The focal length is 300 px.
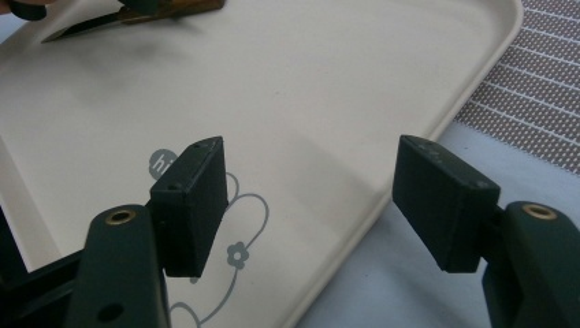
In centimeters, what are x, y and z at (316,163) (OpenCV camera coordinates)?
(1.3, 0.0, 14.5)

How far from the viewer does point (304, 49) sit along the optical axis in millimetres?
182

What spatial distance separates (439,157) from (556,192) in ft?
0.216

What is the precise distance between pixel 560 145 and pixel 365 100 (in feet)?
0.267

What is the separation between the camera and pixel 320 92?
163 mm

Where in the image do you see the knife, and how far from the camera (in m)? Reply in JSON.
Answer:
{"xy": [129, 15], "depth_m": 0.258}

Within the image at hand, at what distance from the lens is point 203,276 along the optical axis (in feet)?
0.445

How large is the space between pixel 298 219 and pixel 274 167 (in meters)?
0.031

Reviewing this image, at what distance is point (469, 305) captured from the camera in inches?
4.07

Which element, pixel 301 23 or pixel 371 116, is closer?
pixel 371 116

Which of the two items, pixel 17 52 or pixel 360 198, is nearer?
pixel 360 198

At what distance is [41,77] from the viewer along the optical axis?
260 millimetres

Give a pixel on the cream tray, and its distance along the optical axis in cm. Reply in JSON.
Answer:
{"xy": [328, 82], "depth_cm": 16.5}

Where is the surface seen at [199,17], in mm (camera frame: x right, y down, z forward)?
(-70, -115, 231)

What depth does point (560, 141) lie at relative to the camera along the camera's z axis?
0.391 feet

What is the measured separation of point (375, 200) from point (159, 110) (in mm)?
150

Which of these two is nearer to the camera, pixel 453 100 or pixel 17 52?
pixel 453 100

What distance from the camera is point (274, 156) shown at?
0.154 m

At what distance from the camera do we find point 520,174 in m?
0.119
